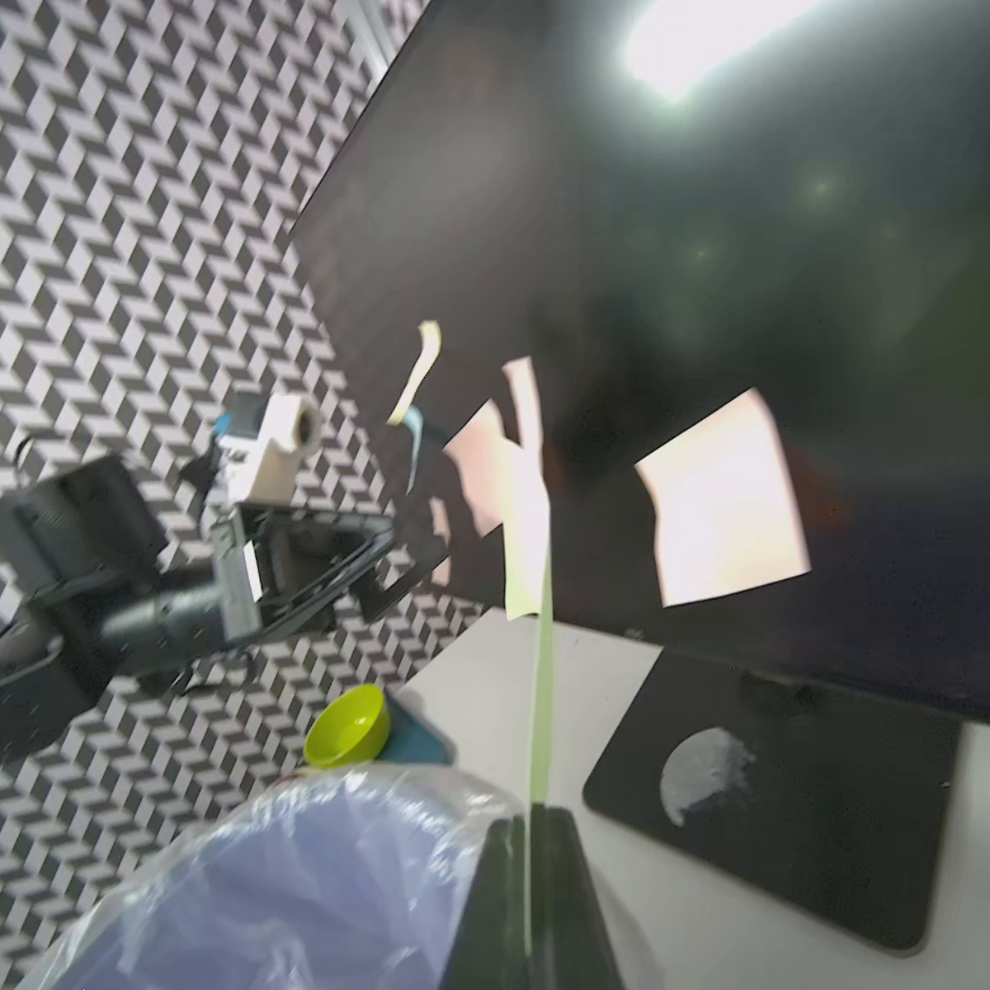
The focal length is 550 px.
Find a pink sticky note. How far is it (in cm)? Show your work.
Pixel: (714, 459)
Endpoints: (656, 513), (789, 479)
Apparent span = √((789 - 656)² + (513 - 479)²) = 137 px
True span ≈ 6.8 cm
Depth = focal length · true span / apparent span = 550 · 6.8 / 137 = 27.3 cm
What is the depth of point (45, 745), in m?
0.321
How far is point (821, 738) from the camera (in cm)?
41.6
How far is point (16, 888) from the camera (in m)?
0.623
